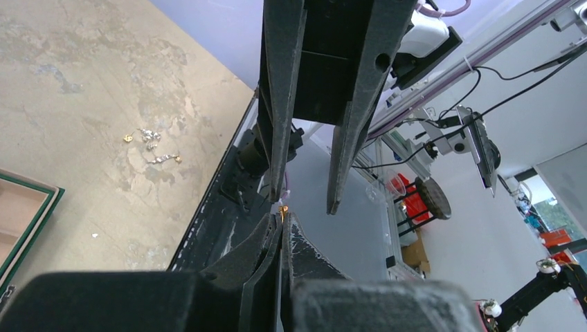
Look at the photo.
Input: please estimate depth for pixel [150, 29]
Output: 62.2cm or so.
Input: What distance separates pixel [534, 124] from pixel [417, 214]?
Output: Estimated: 118.9cm.
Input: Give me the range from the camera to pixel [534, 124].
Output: Its depth is about 229.4cm.
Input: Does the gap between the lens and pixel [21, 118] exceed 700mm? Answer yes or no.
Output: no
